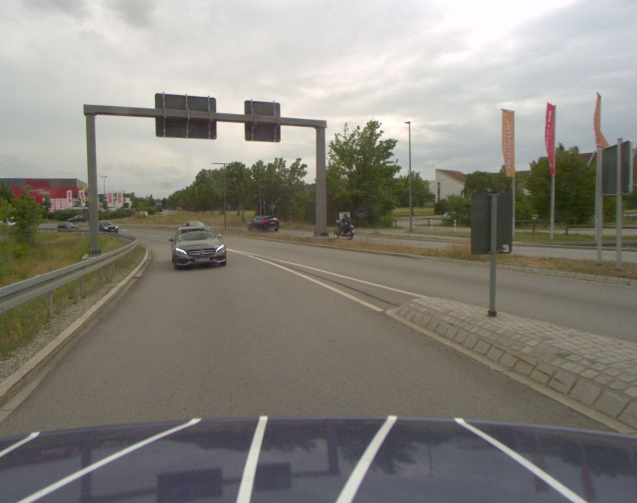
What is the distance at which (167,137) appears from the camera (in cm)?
1735

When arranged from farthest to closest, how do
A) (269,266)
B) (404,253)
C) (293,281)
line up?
(404,253) → (269,266) → (293,281)

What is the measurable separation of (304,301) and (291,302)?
0.26 meters

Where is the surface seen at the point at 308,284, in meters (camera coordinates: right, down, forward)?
(-0.33, 0.83, 9.59)

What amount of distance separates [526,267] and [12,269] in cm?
2831

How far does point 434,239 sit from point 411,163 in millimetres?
8390

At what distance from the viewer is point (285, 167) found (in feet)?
169

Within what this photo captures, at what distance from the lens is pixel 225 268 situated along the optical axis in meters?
13.3

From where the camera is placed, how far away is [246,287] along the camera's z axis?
9401 millimetres

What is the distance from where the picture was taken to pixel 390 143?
3657 cm

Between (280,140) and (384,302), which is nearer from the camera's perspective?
(384,302)

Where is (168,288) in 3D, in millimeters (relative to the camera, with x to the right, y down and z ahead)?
(-4036, 994, 9725)

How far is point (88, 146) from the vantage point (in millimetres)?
15200

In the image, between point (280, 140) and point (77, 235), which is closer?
point (280, 140)

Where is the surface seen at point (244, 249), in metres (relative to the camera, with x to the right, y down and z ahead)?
(-4.17, -0.08, 20.52)

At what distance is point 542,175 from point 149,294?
48.7 m

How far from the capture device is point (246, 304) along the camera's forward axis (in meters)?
7.66

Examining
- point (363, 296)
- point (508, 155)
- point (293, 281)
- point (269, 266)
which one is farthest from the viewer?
point (508, 155)

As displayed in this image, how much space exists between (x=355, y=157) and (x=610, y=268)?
101 ft

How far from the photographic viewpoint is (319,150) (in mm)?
20540

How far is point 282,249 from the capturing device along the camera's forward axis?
1914 cm

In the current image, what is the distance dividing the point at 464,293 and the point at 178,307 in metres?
5.79
